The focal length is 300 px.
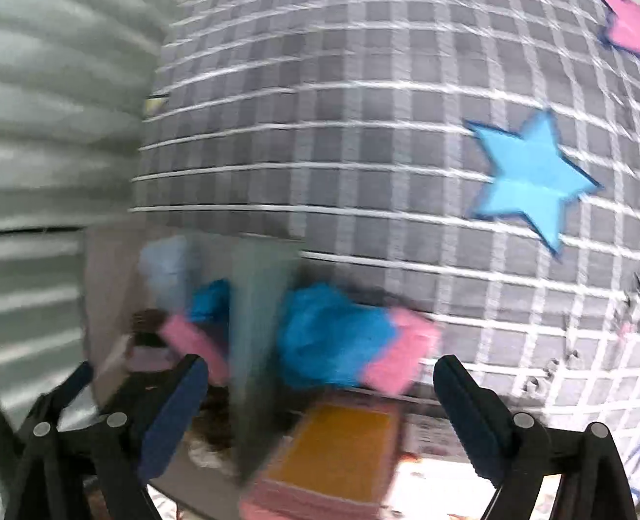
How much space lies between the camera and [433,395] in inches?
9.19

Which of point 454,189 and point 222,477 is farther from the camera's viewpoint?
point 222,477

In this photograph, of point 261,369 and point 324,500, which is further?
point 261,369

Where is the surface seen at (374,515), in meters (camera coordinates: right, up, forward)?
(0.029, -0.135, 0.114)

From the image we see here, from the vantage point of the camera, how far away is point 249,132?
0.271 m

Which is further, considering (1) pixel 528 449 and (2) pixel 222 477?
(2) pixel 222 477

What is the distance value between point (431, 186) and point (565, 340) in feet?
0.605

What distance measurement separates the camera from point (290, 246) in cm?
22.6

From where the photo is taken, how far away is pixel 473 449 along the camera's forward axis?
0.220 ft

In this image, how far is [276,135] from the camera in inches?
10.33

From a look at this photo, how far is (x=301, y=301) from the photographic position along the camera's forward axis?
226 millimetres

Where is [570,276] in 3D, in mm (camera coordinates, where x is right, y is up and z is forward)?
(214, -11, 191)

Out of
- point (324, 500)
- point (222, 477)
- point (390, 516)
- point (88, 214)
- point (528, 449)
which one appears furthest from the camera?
point (88, 214)

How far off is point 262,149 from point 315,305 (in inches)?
6.11

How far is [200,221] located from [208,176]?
48 millimetres

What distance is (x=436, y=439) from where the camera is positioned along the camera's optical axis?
7.71 inches

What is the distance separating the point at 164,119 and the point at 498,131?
35.9 cm

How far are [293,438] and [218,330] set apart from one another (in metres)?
0.106

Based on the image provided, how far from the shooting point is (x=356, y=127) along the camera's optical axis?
24.1 centimetres

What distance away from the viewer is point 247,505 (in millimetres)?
123

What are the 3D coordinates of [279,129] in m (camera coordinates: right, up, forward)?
(-0.038, 0.123, 0.262)

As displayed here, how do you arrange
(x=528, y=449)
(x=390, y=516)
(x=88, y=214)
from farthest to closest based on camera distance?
(x=88, y=214) → (x=390, y=516) → (x=528, y=449)

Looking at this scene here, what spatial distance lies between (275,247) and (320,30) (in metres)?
0.234
